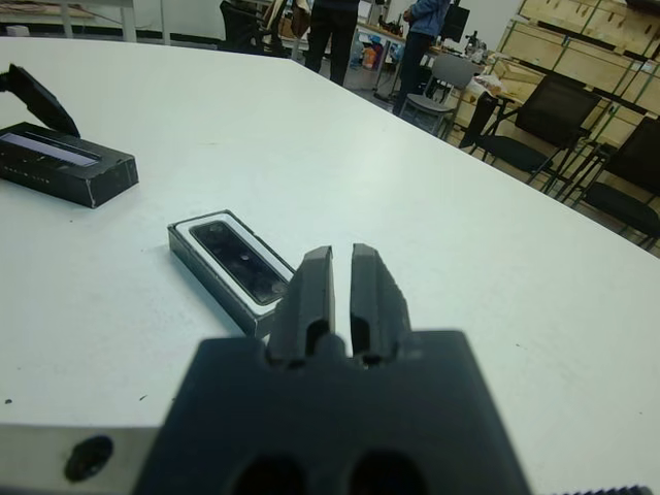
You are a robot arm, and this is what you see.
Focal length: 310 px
> Compute the norm of the vector from pixel (188, 301) to pixel (644, 399).
1. 56.2 centimetres 2. 88.4 centimetres 3. 138.9 centimetres 4. 35.8 centimetres
4
> Which one is farther, camera-wise: pixel (188, 301) or pixel (644, 399)?
1. pixel (644, 399) 2. pixel (188, 301)
1
> Q: distance between pixel (588, 320) and pixel (433, 126)?
1. 249.8 centimetres 2. 152.9 centimetres
1
> From the camera, how far is pixel (433, 126)?
1. 1078.9 centimetres 2. 116.9 centimetres 3. 245.2 centimetres 4. 514.4 centimetres
3
> Distance of pixel (617, 325) from the lens?
1. 30.6 centimetres 2. 60.0 centimetres
1
> Does pixel (292, 128) sit beyond the 83 centimetres mark from the camera?
1. No 2. Yes
1
